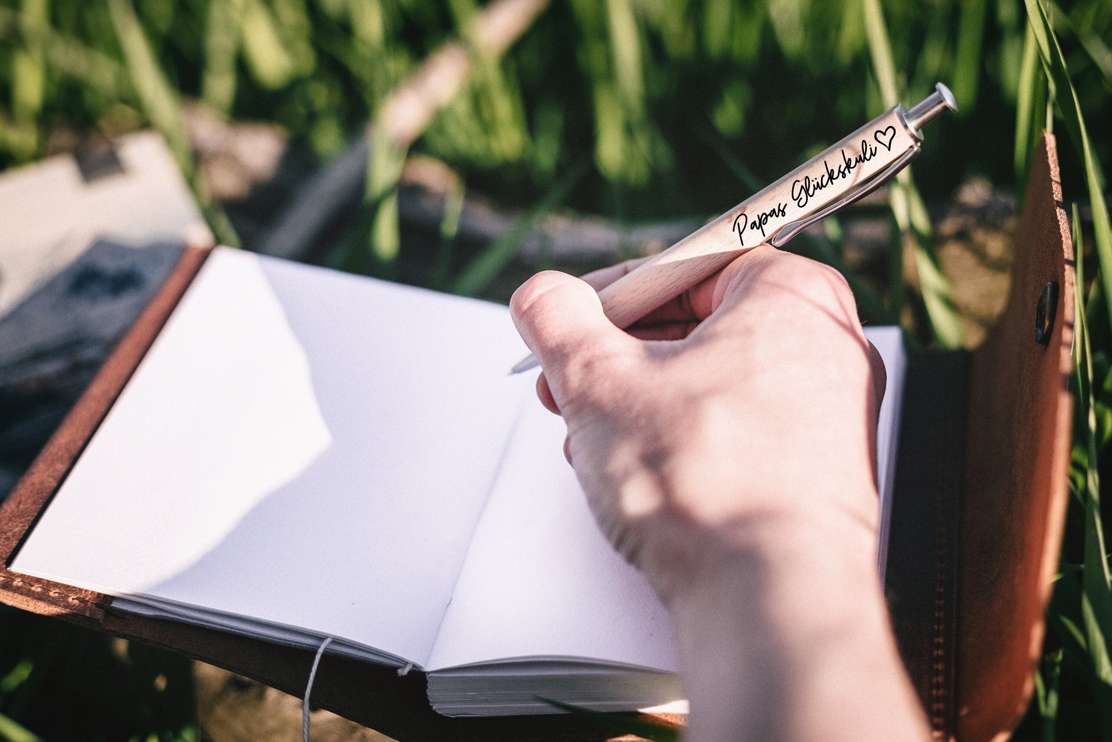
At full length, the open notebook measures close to 21.5 centimeters.
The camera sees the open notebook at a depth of 22.7 centimeters.
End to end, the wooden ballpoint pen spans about 13.2 centimeters.
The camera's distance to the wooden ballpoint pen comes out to 21.1 centimeters.
